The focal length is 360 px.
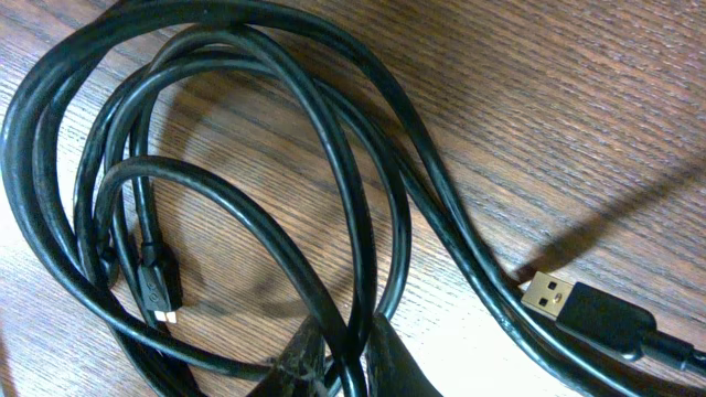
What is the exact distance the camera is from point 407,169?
0.120 metres

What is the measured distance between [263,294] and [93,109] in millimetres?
99

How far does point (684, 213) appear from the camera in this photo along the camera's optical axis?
114mm

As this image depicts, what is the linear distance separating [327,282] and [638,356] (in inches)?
3.80

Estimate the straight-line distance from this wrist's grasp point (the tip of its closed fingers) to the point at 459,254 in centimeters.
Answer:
4.8

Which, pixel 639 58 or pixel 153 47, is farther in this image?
pixel 153 47

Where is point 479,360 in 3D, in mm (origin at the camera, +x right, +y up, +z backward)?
(49, -61, -135)

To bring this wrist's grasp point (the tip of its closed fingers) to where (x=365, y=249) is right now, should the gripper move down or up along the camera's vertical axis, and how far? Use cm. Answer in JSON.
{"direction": "up", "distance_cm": 2.2}

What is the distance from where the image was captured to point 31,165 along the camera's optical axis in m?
0.112

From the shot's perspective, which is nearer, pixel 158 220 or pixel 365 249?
pixel 365 249

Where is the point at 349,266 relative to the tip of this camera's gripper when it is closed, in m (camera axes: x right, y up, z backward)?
(0.000, 0.009, -0.042)

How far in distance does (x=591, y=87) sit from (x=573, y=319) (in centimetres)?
7.1

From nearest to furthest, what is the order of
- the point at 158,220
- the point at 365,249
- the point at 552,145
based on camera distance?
the point at 365,249, the point at 552,145, the point at 158,220

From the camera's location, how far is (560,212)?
12.0 cm

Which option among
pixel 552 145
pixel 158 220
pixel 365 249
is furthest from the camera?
pixel 158 220

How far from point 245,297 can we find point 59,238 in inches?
2.67

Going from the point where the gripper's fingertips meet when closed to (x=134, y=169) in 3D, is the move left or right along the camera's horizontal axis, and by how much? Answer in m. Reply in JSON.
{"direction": "left", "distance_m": 0.060}

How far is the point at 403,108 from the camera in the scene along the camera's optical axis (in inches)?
4.49

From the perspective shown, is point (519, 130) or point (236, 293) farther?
point (236, 293)

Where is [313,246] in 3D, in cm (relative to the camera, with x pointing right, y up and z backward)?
(-1.4, -1.9, -13.7)

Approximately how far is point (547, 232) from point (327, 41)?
0.318ft

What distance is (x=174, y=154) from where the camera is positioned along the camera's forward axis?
13.8cm

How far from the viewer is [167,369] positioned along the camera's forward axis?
0.144 metres

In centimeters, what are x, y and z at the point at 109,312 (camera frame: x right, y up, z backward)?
(-8.2, -3.9, -12.1)

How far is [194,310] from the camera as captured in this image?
153 mm

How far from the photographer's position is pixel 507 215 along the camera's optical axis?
0.123 metres

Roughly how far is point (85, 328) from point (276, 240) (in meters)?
0.138
